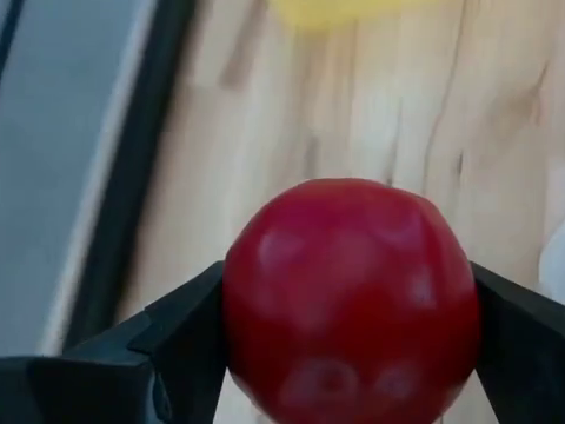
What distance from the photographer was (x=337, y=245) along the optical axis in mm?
78

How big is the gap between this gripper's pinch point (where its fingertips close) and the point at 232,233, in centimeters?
12.8

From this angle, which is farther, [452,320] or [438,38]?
[438,38]

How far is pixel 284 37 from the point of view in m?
0.245

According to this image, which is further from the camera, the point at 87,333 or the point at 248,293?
the point at 87,333

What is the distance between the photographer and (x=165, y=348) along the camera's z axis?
2.59 inches

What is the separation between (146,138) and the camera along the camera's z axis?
0.243 meters

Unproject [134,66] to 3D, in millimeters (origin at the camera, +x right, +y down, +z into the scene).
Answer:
(-94, -94, 253)

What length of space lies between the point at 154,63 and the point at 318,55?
10.5 cm

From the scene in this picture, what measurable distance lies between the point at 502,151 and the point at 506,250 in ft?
0.175

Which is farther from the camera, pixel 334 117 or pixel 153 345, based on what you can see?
pixel 334 117

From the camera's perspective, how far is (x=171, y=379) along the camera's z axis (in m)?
0.068

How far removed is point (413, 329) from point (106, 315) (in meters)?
0.204

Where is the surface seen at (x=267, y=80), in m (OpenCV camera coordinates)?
(-0.009, -0.082, 0.241)

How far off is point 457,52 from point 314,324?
0.203m

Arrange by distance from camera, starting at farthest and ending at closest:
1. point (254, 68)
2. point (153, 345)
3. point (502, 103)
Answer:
1. point (254, 68)
2. point (502, 103)
3. point (153, 345)

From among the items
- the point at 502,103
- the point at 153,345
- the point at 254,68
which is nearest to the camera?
the point at 153,345

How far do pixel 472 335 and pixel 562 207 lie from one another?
0.483 ft

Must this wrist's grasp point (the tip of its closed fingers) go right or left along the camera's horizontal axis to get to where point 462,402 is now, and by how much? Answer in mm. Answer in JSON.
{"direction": "right", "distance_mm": 69}

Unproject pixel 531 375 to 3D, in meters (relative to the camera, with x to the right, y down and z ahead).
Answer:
(0.048, 0.032, 0.070)

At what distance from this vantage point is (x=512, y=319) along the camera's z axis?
0.075 m

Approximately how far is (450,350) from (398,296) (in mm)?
16

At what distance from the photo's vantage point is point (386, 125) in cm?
21.6

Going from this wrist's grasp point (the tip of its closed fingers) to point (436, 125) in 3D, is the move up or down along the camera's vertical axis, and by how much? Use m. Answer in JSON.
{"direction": "up", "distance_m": 0.069}

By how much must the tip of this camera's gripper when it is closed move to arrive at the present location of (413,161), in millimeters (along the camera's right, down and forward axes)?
(55, -48, 99)

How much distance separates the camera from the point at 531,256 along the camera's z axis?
0.182 metres

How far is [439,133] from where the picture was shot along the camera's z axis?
0.207 meters
